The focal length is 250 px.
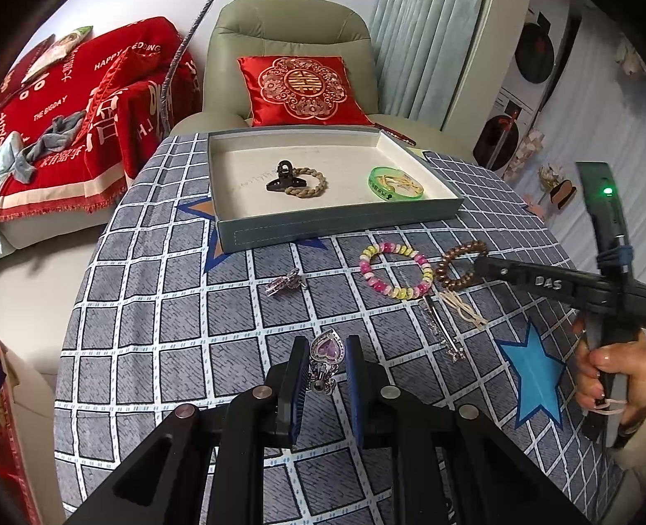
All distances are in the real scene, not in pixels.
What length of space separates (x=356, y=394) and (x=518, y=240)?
1.330ft

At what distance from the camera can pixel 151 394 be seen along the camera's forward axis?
121mm

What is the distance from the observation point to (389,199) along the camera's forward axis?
0.292 m

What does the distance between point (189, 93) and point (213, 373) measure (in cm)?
135.0

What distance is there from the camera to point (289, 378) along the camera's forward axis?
0.265ft

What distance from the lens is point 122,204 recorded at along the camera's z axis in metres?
0.222

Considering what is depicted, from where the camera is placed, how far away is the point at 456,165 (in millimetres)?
474

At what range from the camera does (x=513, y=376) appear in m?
0.166

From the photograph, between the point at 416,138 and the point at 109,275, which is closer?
the point at 109,275

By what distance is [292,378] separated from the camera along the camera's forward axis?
0.081 m

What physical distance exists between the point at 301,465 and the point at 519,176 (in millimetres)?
2412

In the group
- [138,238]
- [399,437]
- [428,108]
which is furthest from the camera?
[428,108]

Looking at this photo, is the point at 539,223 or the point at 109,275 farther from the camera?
the point at 539,223

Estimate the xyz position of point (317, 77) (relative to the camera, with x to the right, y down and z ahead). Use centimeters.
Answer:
(-2.4, -65.5, 73.1)

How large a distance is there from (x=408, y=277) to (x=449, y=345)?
0.239ft

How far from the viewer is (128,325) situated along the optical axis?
0.145m

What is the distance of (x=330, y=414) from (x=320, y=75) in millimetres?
976

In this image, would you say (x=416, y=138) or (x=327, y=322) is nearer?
(x=327, y=322)

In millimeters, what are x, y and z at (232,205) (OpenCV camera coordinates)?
(-91, -58, 243)

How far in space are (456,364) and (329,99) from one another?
0.861m

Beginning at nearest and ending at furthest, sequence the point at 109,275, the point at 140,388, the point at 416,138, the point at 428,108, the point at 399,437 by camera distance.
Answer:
the point at 399,437
the point at 140,388
the point at 109,275
the point at 416,138
the point at 428,108

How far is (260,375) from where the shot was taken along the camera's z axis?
0.145 m

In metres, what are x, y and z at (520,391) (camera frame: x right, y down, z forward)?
(0.179, 0.114, 0.156)
